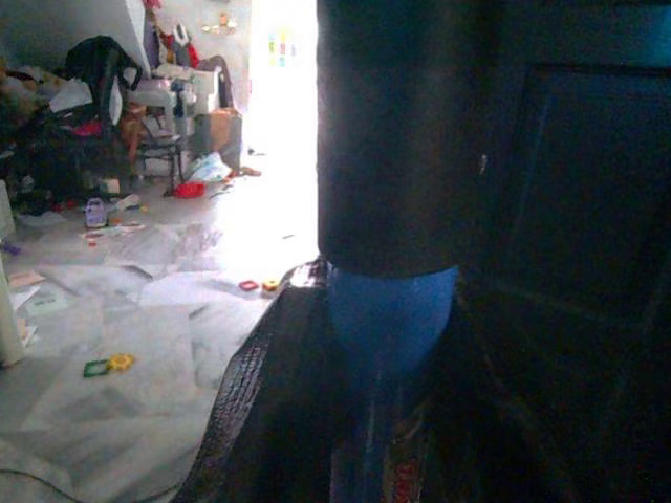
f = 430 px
1. Is pixel (x=524, y=190) less than 99 cm out from the lens?
yes
2. Of pixel (x=427, y=265) and pixel (x=501, y=195), is the latter farther from the camera?
yes
3. Need the farther of pixel (x=419, y=323) and pixel (x=492, y=255) from the camera.
pixel (x=492, y=255)
4. distance pixel (x=524, y=190) and pixel (x=501, y=195)
4 cm
5. Looking at this photo, what's the depth of pixel (x=623, y=83)?
57 cm
